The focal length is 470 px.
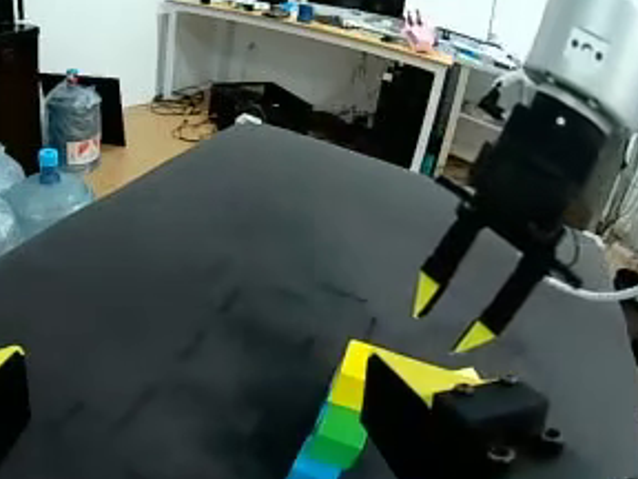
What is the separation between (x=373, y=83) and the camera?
2.978 metres

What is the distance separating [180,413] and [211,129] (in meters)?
2.486

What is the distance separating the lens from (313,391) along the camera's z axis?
1.189ft

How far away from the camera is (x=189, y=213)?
1.749ft

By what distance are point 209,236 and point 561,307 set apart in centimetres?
44.7

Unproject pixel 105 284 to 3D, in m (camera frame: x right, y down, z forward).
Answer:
(-0.194, 0.045, 0.397)

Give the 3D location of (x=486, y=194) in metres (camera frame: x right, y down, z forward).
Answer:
(0.110, -0.026, 0.290)

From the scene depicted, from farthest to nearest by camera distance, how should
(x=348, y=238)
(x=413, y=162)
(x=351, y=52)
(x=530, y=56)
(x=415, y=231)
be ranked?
(x=351, y=52)
(x=413, y=162)
(x=415, y=231)
(x=348, y=238)
(x=530, y=56)

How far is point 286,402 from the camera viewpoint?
0.347m

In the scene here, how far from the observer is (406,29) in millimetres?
2305

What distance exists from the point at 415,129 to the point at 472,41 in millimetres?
771

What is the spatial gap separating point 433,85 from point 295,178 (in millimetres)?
1768

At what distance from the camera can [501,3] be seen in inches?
96.18

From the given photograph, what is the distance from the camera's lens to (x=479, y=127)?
2838 mm

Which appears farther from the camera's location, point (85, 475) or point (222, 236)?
point (222, 236)

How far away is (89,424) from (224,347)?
132 millimetres

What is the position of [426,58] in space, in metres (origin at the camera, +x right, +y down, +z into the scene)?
(0.560, -0.845, 2.121)

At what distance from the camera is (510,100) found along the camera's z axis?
32.1 centimetres

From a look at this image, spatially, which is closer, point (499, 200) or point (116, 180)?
point (499, 200)

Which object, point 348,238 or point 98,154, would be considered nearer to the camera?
point 348,238

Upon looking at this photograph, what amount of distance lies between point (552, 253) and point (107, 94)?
2143mm

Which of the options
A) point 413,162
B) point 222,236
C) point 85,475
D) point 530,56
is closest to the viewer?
point 85,475

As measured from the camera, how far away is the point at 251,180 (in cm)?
63.4
